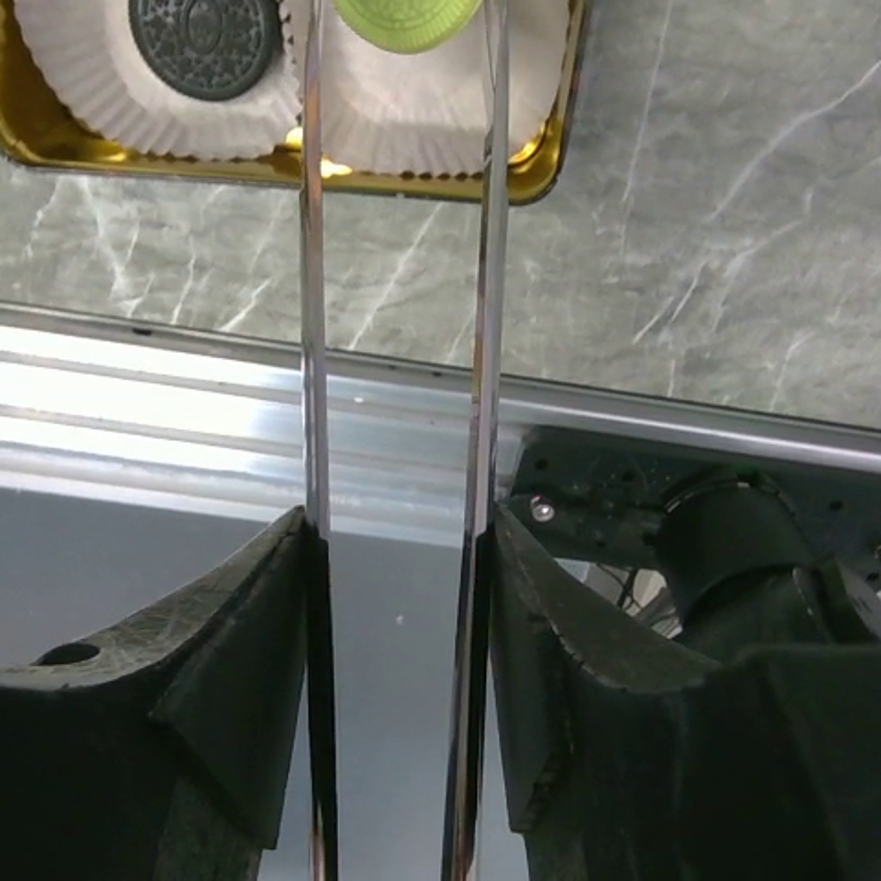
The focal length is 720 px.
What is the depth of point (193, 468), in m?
0.341
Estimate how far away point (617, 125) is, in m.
0.254
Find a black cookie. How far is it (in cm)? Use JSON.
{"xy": [210, 46], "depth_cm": 22.7}
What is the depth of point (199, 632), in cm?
8.4
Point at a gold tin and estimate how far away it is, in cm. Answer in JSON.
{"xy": [30, 123], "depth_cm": 21.9}
